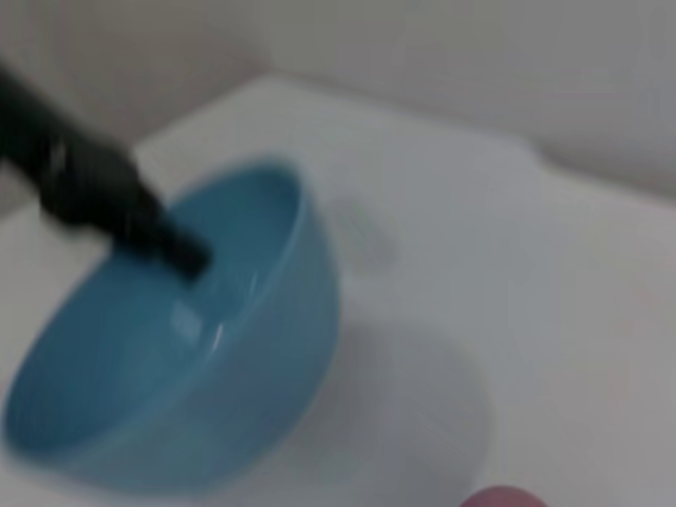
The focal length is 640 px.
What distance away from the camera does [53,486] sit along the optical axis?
39.2 cm

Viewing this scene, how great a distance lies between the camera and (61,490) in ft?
1.271

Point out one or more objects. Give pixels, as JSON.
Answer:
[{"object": "peach", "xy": [506, 496]}]
